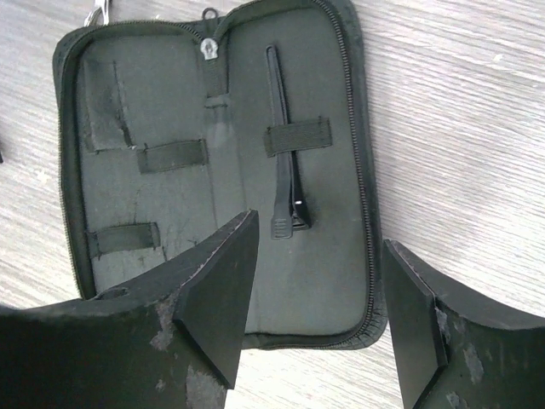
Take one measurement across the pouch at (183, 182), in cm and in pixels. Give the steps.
Physical span ≈ 18.9 cm
Endpoints: (60, 192), (373, 169)
Apparent span = √((373 − 60)² + (192 − 169)²) = 314 px
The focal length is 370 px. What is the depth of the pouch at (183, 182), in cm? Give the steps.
Distance = focal length × physical span / apparent span = 370 × 18.9 / 314 = 22.3 cm
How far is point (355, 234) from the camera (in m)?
0.22
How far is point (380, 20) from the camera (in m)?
0.22
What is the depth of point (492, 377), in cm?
5.7
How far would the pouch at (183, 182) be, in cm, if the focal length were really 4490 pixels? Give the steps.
Distance = focal length × physical span / apparent span = 4490 × 18.9 / 314 = 270.3 cm
